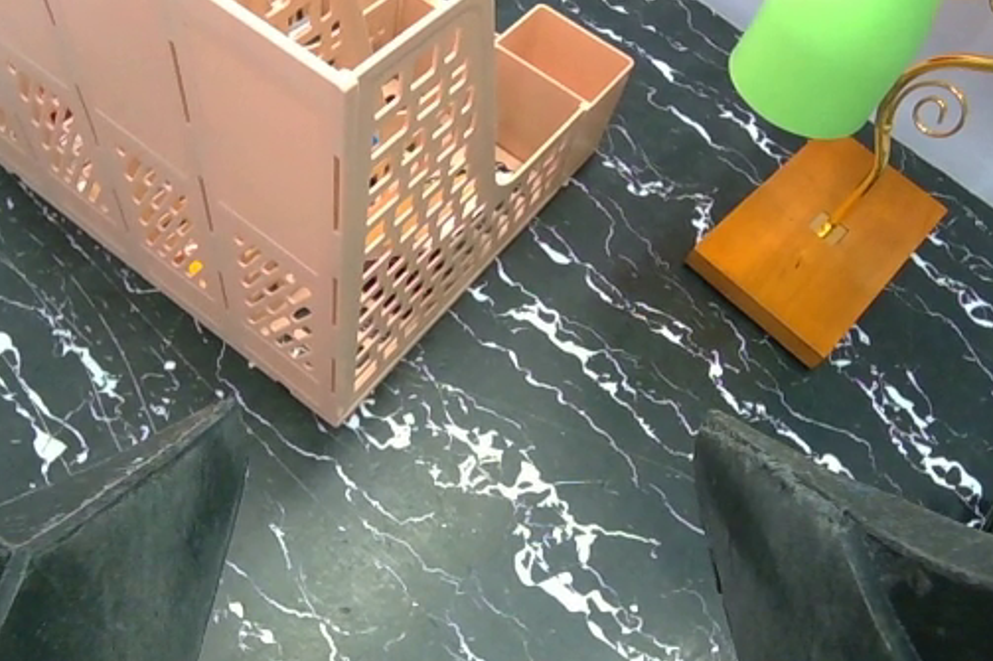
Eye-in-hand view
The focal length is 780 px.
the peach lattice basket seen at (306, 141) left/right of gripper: left
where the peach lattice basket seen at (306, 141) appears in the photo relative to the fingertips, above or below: above
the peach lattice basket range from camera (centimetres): 27
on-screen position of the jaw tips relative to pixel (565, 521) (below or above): above
